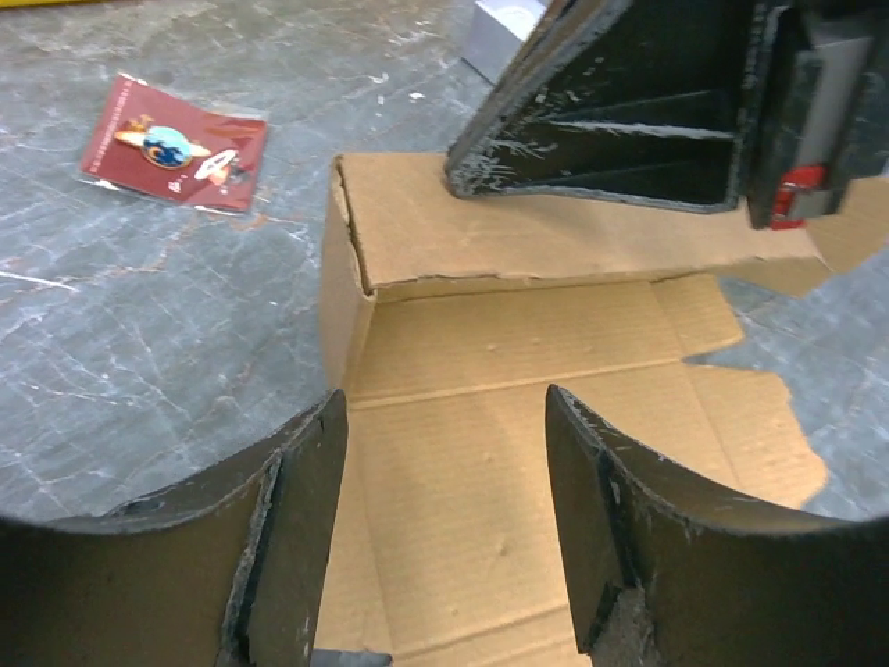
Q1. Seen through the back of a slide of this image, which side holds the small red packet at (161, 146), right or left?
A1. right

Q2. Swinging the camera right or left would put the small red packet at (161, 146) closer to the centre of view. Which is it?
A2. left

